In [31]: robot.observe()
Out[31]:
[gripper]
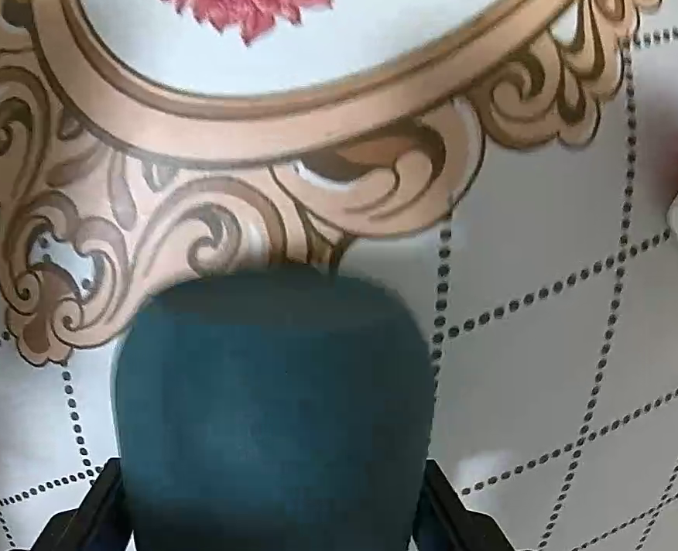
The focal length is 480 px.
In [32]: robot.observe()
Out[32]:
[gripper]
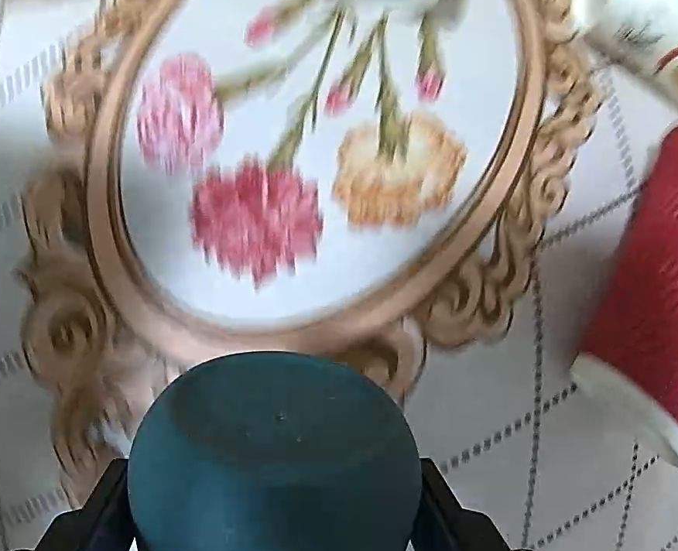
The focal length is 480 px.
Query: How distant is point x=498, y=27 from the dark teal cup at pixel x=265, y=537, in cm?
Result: 21.9 cm
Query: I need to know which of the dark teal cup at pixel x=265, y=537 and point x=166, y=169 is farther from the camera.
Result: point x=166, y=169
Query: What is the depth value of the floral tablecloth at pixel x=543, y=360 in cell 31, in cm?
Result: 11.4 cm
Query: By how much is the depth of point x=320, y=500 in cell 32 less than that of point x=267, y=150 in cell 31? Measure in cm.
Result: 2.8 cm
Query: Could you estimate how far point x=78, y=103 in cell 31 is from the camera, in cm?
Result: 9.5 cm
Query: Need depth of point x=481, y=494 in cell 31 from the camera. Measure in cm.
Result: 12.4 cm
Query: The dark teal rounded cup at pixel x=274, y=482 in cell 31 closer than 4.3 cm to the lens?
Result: no
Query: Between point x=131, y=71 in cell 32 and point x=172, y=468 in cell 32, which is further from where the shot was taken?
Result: point x=131, y=71 in cell 32
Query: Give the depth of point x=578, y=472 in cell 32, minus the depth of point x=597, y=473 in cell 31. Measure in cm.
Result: 5.5 cm
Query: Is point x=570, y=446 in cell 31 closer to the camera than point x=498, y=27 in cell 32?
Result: yes
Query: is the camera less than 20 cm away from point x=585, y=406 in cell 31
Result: yes
